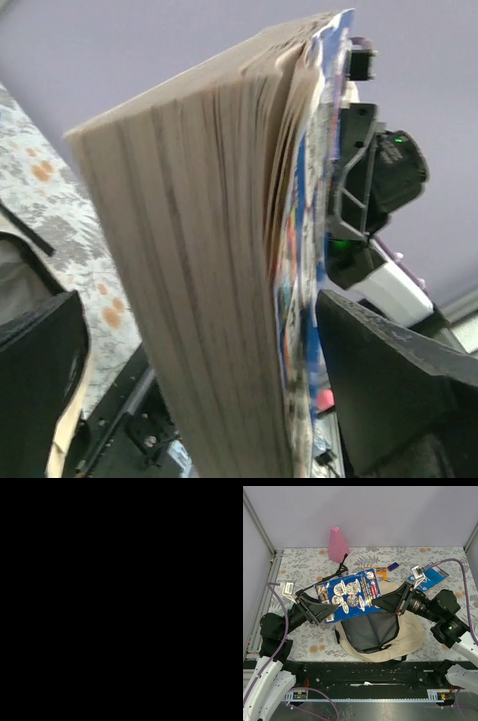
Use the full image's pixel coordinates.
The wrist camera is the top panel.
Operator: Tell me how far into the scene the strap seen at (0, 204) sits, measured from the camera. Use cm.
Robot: ~60.9 centimeters.
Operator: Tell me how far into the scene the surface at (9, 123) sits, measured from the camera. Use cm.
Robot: ~76.8 centimeters.
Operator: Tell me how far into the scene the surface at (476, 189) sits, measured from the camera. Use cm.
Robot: ~80.7 centimeters.
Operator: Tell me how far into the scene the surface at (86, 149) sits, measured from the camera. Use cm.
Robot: ~7.2 centimeters.
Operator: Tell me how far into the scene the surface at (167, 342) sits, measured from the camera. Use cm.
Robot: ~8.9 centimeters.
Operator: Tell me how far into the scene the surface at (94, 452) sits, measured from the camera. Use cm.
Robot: ~49.1 centimeters.
